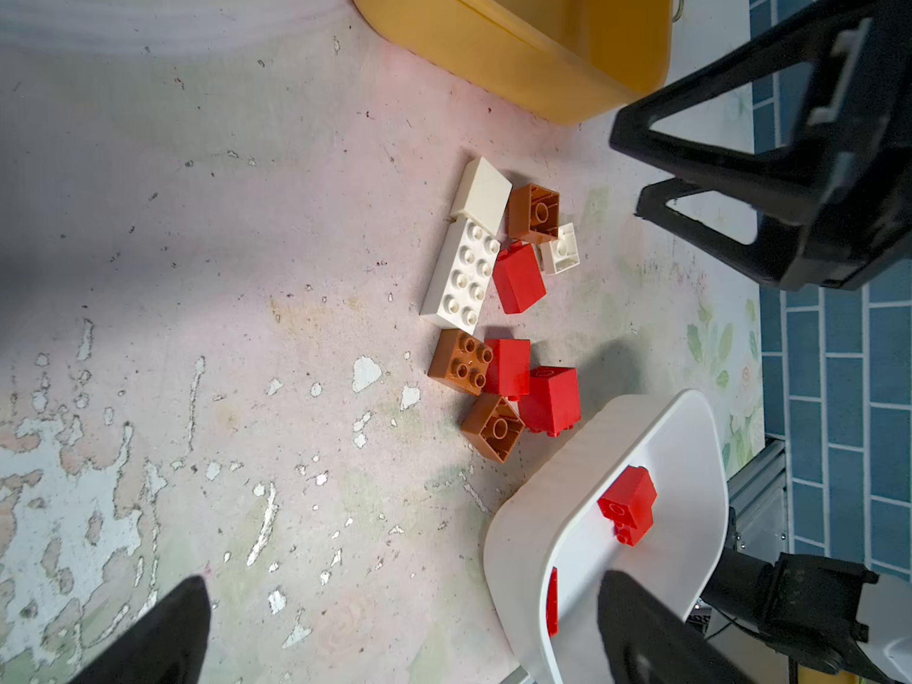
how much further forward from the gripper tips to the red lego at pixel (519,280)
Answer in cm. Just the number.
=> 21
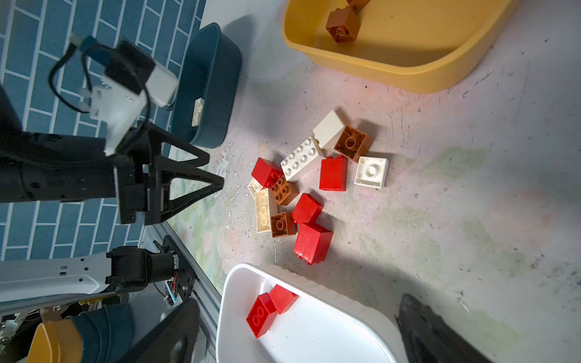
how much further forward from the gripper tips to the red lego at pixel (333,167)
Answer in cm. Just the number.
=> 19
